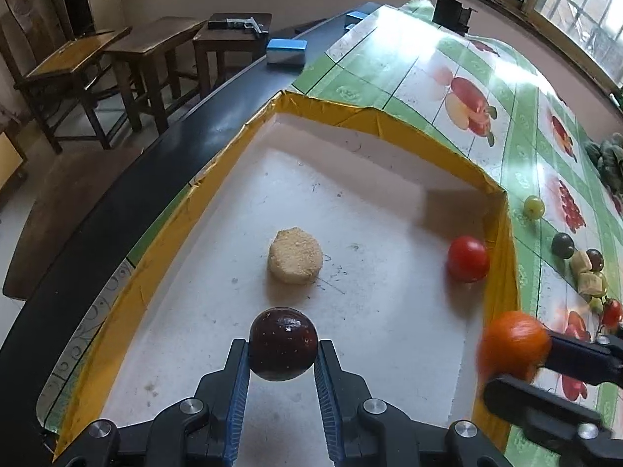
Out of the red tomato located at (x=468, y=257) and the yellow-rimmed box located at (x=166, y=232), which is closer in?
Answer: the yellow-rimmed box
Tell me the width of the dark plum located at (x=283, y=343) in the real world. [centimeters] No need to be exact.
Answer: approximately 3cm
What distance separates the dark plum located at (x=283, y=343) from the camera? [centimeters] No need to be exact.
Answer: approximately 11cm
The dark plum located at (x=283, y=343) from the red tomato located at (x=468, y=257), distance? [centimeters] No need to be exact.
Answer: approximately 14cm
